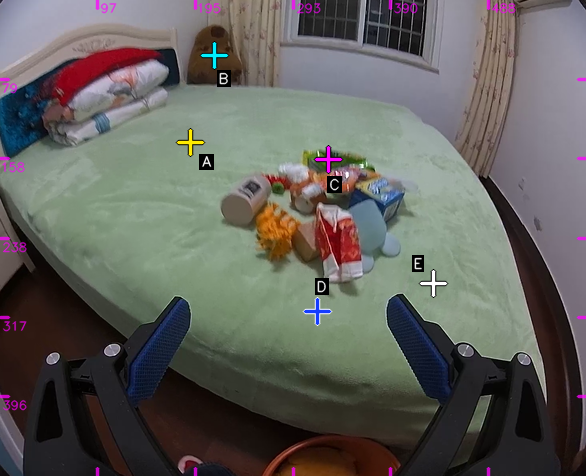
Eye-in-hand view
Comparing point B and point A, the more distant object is point B.
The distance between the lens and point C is 0.435 metres.
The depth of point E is 0.260 metres.
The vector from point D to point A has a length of 0.593 metres.
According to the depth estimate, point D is 0.232 metres from the camera.
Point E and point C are 0.286 metres apart.
